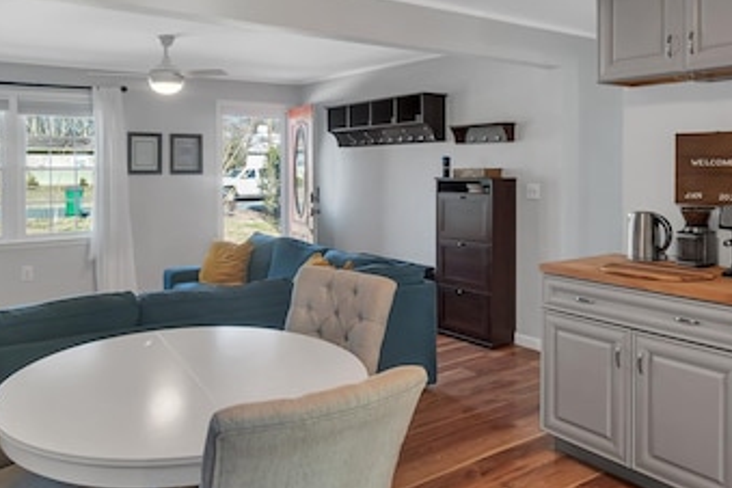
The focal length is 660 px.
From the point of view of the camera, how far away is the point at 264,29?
3113 millimetres

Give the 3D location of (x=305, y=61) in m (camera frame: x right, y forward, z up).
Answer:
(-0.55, 5.80, 1.66)

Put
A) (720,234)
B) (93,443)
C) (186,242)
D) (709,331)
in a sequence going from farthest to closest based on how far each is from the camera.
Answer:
(186,242), (720,234), (709,331), (93,443)

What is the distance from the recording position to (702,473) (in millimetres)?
2703

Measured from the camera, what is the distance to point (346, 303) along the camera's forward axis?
277 centimetres

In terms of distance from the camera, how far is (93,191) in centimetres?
608

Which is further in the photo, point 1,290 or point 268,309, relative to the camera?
point 1,290

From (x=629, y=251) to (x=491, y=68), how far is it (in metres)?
2.49

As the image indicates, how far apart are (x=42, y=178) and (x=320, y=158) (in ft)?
9.26

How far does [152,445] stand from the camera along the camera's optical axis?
162 centimetres

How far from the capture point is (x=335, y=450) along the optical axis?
1.35 m

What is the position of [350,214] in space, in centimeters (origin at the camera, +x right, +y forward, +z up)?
(-17, 687, 32)

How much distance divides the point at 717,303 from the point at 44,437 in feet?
7.56

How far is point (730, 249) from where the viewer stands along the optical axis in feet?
9.82

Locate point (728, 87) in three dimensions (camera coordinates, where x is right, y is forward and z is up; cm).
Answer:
(166, 304, 73)

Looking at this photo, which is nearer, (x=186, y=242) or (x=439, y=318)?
(x=439, y=318)

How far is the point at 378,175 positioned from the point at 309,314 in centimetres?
371

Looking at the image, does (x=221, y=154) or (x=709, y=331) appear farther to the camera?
(x=221, y=154)

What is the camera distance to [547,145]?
4.89 metres

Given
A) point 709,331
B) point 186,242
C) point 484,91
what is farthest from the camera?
point 186,242

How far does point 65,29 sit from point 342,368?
11.3 feet

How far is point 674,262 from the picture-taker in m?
3.14

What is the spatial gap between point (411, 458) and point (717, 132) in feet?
6.83
